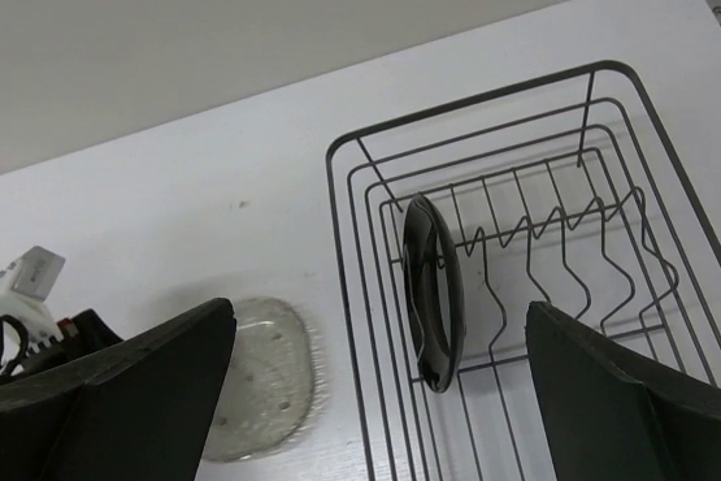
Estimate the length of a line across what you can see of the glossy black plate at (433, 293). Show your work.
Actual size ≈ 13.6 cm
Opposite edges: (425, 197), (444, 390)
Apparent size = √((444 − 425)² + (390 − 197)²) = 194 px
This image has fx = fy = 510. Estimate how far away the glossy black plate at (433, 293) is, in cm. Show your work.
Distance = focal length × actual size ÷ apparent size = 510 × 13.6 ÷ 194 = 35.8 cm
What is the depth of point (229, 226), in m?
0.55
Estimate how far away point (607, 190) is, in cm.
46.6
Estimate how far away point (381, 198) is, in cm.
52.2
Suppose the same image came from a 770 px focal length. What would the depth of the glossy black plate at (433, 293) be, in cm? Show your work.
Distance = focal length × actual size ÷ apparent size = 770 × 13.6 ÷ 194 = 54.0 cm
